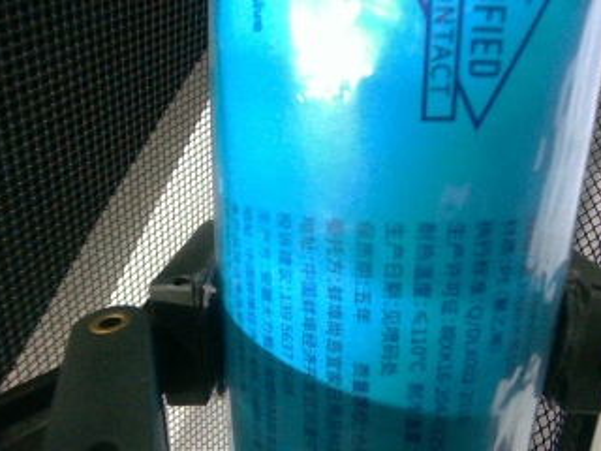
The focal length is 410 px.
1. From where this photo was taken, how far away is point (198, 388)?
Depth: 3.0 in.
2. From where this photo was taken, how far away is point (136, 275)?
Depth: 10.8 in.
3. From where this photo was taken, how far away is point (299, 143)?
Depth: 2.0 in.
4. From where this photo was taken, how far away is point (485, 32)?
Depth: 1.7 in.
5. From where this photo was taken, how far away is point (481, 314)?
Depth: 2.1 in.
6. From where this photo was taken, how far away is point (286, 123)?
Depth: 2.0 in.
